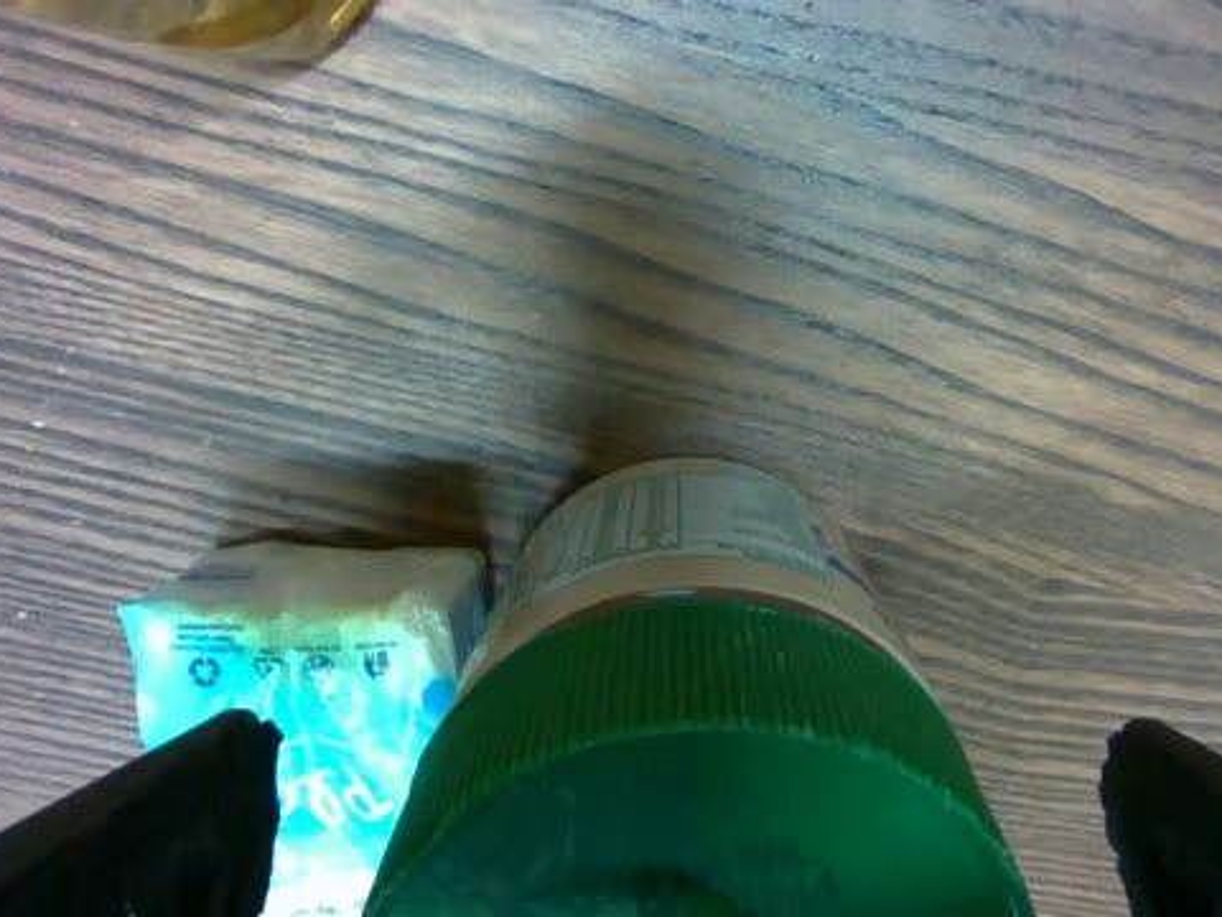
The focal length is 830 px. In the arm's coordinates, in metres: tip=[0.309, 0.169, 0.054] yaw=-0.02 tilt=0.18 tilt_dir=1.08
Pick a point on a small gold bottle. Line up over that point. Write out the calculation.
Small gold bottle: pixel (286, 39)
Spot straight below the gripper: (709, 757)
Gap right in the picture ≈ -0.058 m
Gap up in the picture ≈ 0.085 m
Picture right, in the arm's axes = (cos(yaw), sin(yaw)) = (cos(-0.02), sin(-0.02)) = (1.000, -0.020)
Picture up, in the arm's axes = (-sin(yaw), cos(yaw)) = (0.020, 1.000)
Move = gap right × picture right + gap up × picture up = -0.058 × (1.000, -0.020) + 0.085 × (0.020, 1.000) = (-0.056, 0.086) m
Target = tip + move = (0.309, 0.169) + (-0.056, 0.086) = (0.253, 0.255) m
Length of the move = √((-0.056)² + 0.086²) = 0.103 m
Already lined up (within 0.02 m)? 0.103 ≥ 0.02, so no
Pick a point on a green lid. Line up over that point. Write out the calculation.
Green lid: pixel (698, 762)
Spot straight below the gripper: (709, 757)
Gap right in the picture ≈ -0.002 m
Gap up in the picture ≈ 0.011 m
Picture right, in the arm's axes = (cos(yaw), sin(yaw)) = (cos(-0.02), sin(-0.02)) = (1.000, -0.020)
Picture up, in the arm's axes = (-sin(yaw), cos(yaw)) = (0.020, 1.000)
Move = gap right × picture right + gap up × picture up = -0.002 × (1.000, -0.020) + 0.011 × (0.020, 1.000) = (-0.002, 0.011) m
Target = tip + move = (0.309, 0.169) + (-0.002, 0.011) = (0.307, 0.180) m
Length of the move = √((-0.002)² + 0.011²) = 0.011 m
Already lined up (within 0.02 m)? 0.011 < 0.02, so yes
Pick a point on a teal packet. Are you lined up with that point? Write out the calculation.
Teal packet: pixel (319, 638)
Spot straight below the gripper: (709, 757)
Gap right in the picture ≈ -0.056 m
Gap up in the picture ≈ -0.001 m
Picture right, in the arm's axes = (cos(yaw), sin(yaw)) = (cos(-0.02), sin(-0.02)) = (1.000, -0.020)
Picture up, in the arm's axes = (-sin(yaw), cos(yaw)) = (0.020, 1.000)
Move = gap right × picture right + gap up × picture up = -0.056 × (1.000, -0.020) + (-0.001) × (0.020, 1.000) = (-0.056, 0.000) m
Target = tip + move = (0.309, 0.169) + (-0.056, 0.000) = (0.253, 0.169) m
Length of the move = √((-0.056)² + 0.000²) = 0.056 m
Lined up (within 0.02 m)? 0.056 ≥ 0.02, so no
